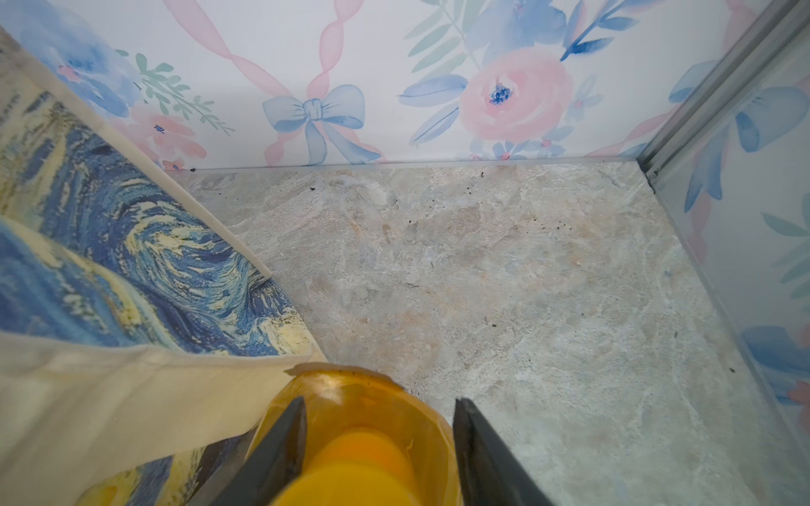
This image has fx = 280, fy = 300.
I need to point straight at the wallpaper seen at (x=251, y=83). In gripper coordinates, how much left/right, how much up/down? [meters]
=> left: 0.184 m; up: 0.108 m
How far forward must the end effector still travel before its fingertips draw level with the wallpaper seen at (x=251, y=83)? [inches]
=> ~14.5 in
